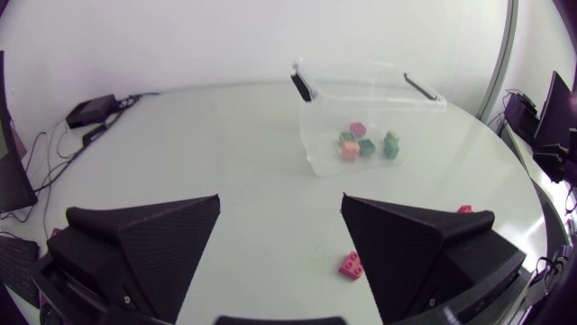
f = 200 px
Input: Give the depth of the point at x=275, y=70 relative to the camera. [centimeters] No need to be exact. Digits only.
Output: 68
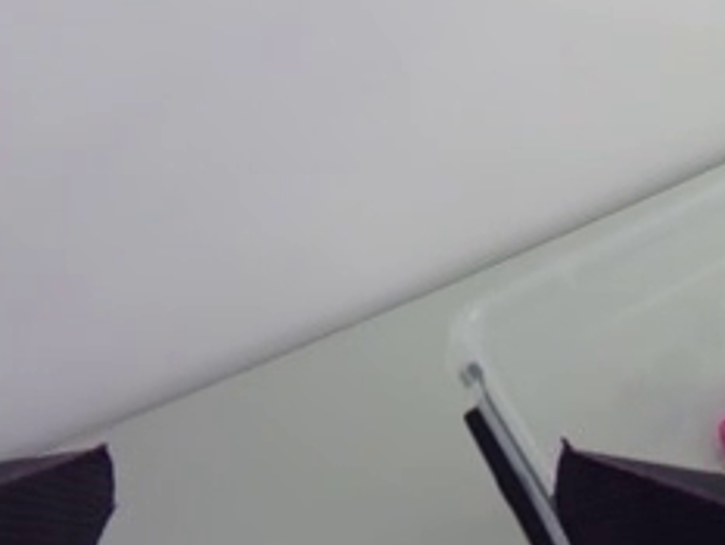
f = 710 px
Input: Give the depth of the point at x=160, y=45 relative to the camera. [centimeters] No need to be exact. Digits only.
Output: 52
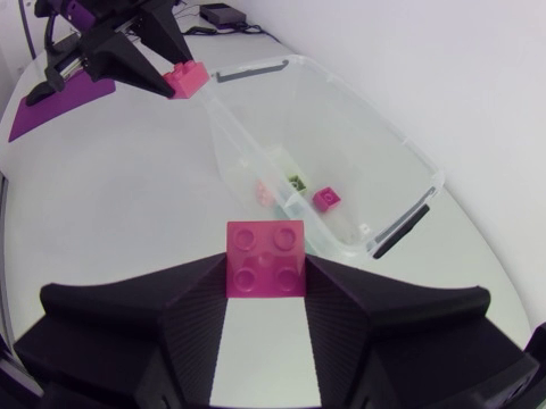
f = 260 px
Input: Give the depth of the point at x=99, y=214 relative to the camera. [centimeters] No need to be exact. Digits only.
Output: 35
